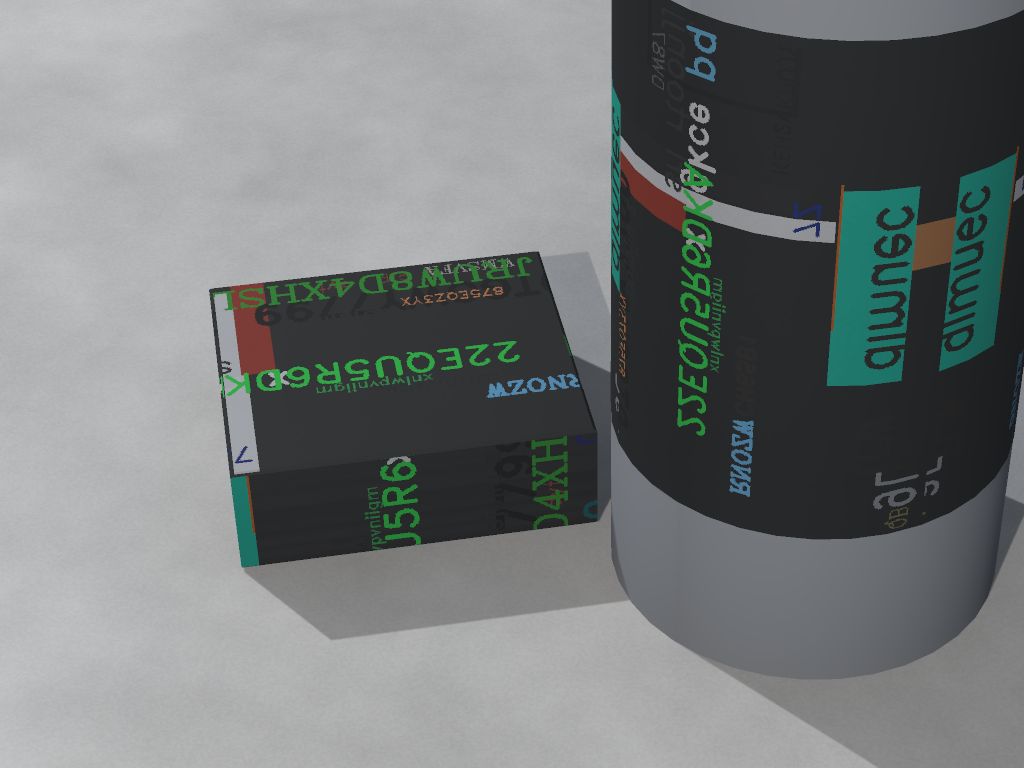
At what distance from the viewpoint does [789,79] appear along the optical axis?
407 millimetres

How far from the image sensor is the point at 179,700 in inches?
19.41

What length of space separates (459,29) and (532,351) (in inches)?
8.47

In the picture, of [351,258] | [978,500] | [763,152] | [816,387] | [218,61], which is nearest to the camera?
[763,152]

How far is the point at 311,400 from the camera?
0.530m

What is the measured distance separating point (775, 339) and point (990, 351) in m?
0.046

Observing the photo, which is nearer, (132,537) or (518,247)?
(132,537)

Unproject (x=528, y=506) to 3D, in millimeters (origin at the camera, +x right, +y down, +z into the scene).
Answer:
(4, 28, 529)

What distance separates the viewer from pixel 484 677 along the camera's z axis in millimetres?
496

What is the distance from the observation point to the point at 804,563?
474 millimetres

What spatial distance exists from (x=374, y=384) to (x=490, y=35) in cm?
22.3

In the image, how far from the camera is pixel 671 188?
0.436m

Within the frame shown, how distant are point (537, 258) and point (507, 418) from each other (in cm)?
6.5

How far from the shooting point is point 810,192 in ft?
1.377

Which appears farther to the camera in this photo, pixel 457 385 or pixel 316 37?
pixel 316 37

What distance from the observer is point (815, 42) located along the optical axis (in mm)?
401

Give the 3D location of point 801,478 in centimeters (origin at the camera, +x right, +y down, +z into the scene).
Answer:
(5.8, 1.9, 46.0)
